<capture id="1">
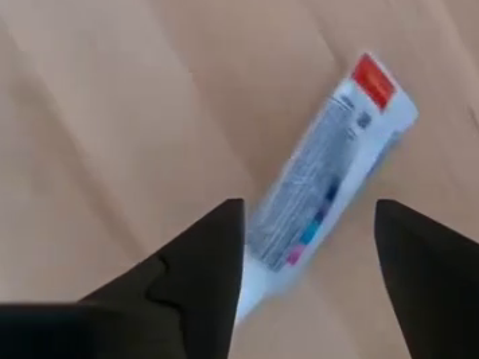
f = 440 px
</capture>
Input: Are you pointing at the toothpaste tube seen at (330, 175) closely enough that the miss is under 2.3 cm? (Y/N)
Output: Y
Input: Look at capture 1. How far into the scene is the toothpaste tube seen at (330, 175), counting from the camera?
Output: From where the picture was taken, the toothpaste tube seen at (330, 175) is about 14.8 cm away.
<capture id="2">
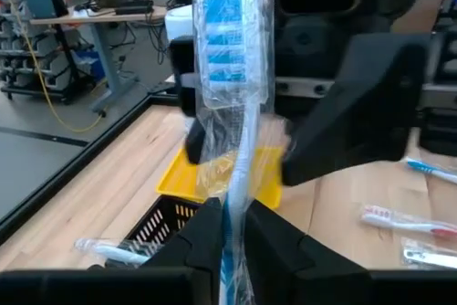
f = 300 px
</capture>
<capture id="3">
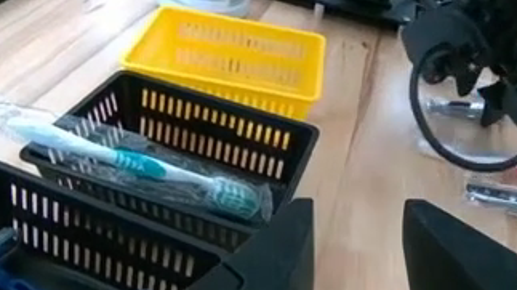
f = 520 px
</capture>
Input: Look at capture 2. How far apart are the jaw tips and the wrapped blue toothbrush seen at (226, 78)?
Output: Distance from the claw tips to the wrapped blue toothbrush seen at (226, 78) is estimated at 4.9 cm.
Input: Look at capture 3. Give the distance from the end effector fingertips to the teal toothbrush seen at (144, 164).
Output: The distance separating the teal toothbrush seen at (144, 164) from the fingertips is 24.0 cm.
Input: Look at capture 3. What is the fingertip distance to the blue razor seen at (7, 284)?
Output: Measured at the fingertips, my distance to the blue razor seen at (7, 284) is 25.3 cm.
